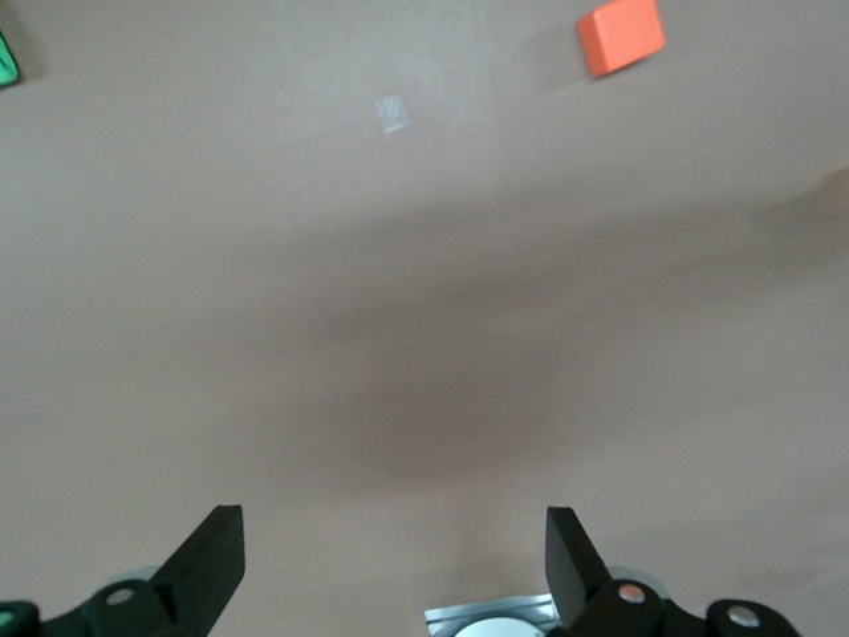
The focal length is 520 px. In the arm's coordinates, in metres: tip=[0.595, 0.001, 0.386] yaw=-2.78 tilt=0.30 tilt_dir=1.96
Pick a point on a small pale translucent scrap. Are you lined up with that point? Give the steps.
Small pale translucent scrap: at (390, 105)
Going straight down, the gripper lands at: (413, 240)
Error right in the picture ~ -0.018 m
Error up in the picture ~ 0.129 m
Picture right, in the arm's axes = (cos(yaw), sin(yaw)) = (cos(-2.78), sin(-2.78)) = (-0.935, -0.354)
Picture up, in the arm's axes = (-sin(yaw), cos(yaw)) = (0.354, -0.935)
Move = error right * picture right + error up * picture up = -0.018 * (-0.935, -0.354) + 0.129 * (0.354, -0.935) = (0.062, -0.114) m
New position = tip + move = (0.595, 0.001) + (0.062, -0.114) = (0.657, -0.113) m
Distance to move = sqrt(0.062**2 + (-0.114)**2) = 0.130 m
Lined up (within 0.02 m)? 0.130 >= 0.02, so no
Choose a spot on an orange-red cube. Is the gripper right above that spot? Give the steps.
Orange-red cube: at (624, 32)
Going straight down, the gripper lands at: (413, 240)
Error right in the picture ~ 0.181 m
Error up in the picture ~ 0.181 m
Picture right, in the arm's axes = (cos(yaw), sin(yaw)) = (cos(-2.78), sin(-2.78)) = (-0.935, -0.354)
Picture up, in the arm's axes = (-sin(yaw), cos(yaw)) = (0.354, -0.935)
Move = error right * picture right + error up * picture up = 0.181 * (-0.935, -0.354) + 0.181 * (0.354, -0.935) = (-0.105, -0.233) m
New position = tip + move = (0.595, 0.001) + (-0.105, -0.233) = (0.490, -0.232) m
Distance to move = sqrt((-0.105)**2 + (-0.233)**2) = 0.256 m
Lined up (within 0.02 m)? 0.256 >= 0.02, so no
